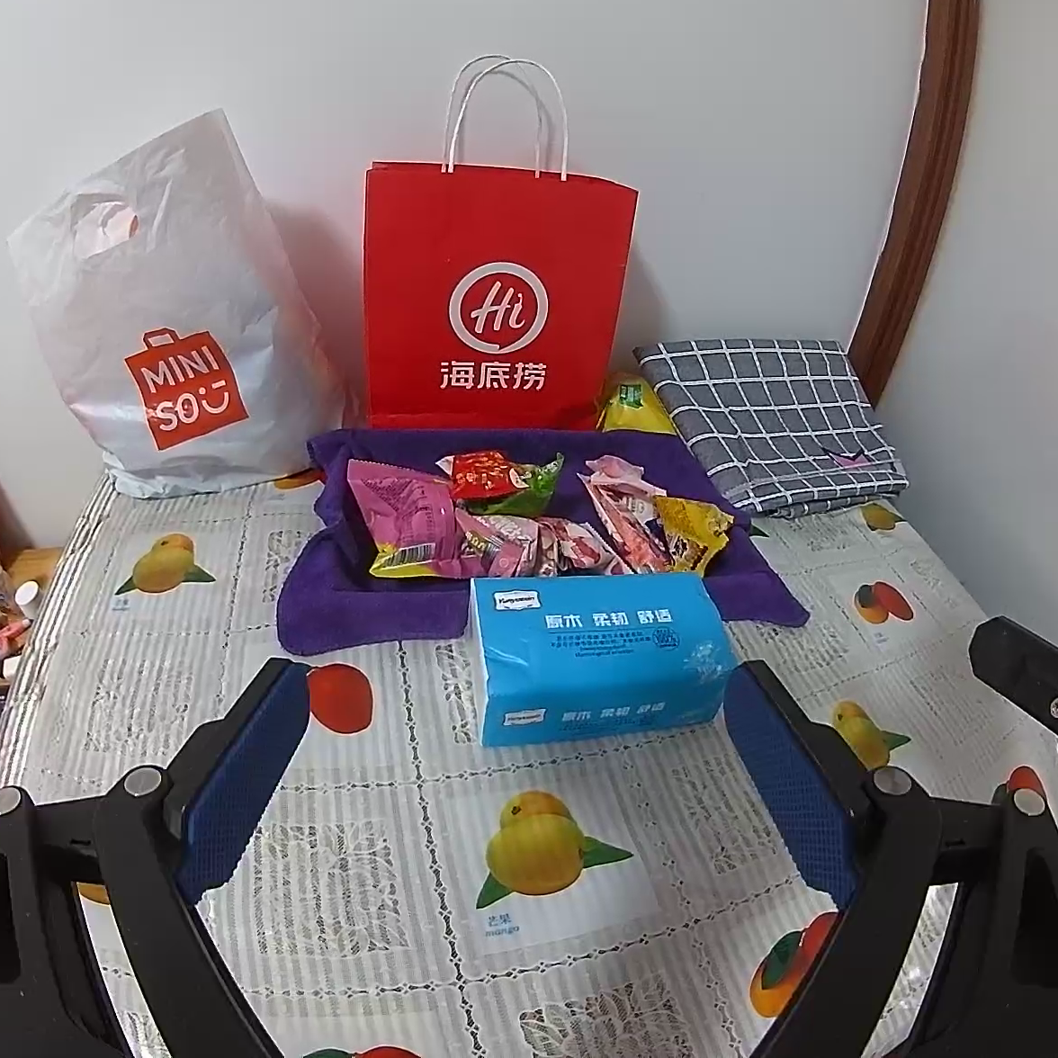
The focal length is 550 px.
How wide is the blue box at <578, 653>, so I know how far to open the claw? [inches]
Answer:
3.9 inches
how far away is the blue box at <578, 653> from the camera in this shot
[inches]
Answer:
11.8 inches
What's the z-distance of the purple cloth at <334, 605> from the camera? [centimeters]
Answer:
33.8 centimeters
